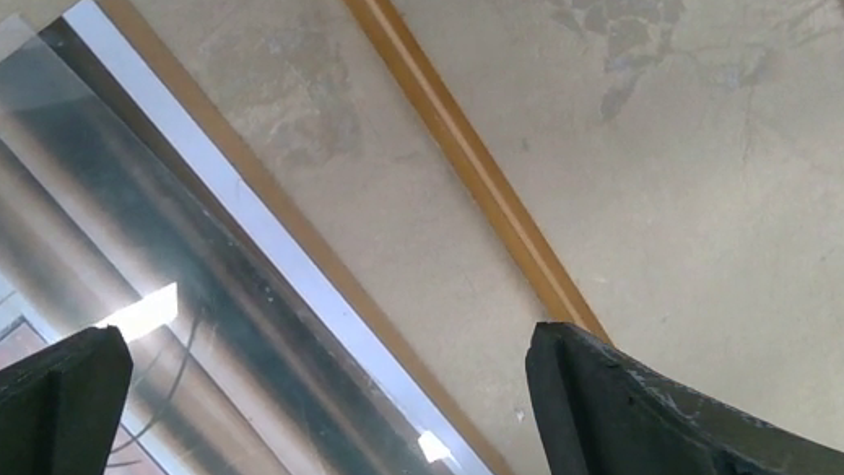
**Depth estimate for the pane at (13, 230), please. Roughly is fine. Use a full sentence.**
The range from the camera to the pane at (13, 230) is 35 centimetres.

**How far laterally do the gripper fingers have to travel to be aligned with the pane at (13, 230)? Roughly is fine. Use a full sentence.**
The side-to-side move that centers the gripper on the pane at (13, 230) is 17 centimetres left.

